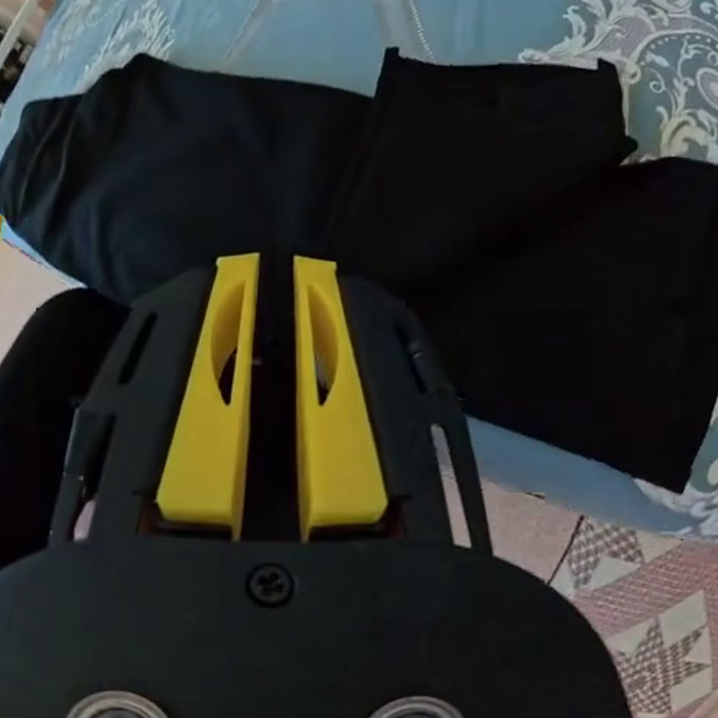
camera-to-spot at column 400, row 159 distance: 0.237 m.
nearer the camera, the spot at column 158, row 411 or the spot at column 161, row 133: The spot at column 158, row 411.
distant one of the spot at column 536, row 344, the spot at column 214, row 174: The spot at column 214, row 174.
the spot at column 25, row 604 depth from viewpoint: 0.038 m.
